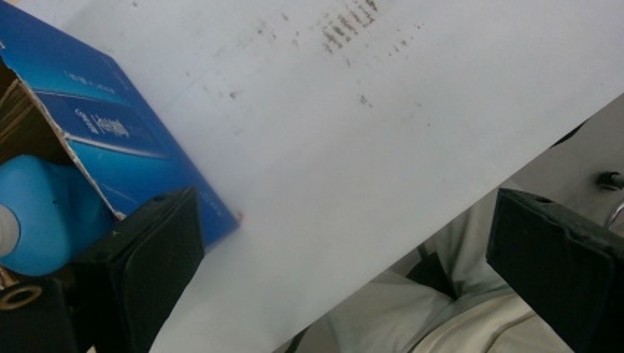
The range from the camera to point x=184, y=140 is three hundred sixty millimetres.
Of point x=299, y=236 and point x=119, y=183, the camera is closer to point x=119, y=183.
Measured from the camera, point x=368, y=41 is three hundred forty-four millimetres away.
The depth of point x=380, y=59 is three hundred forty-four millimetres.
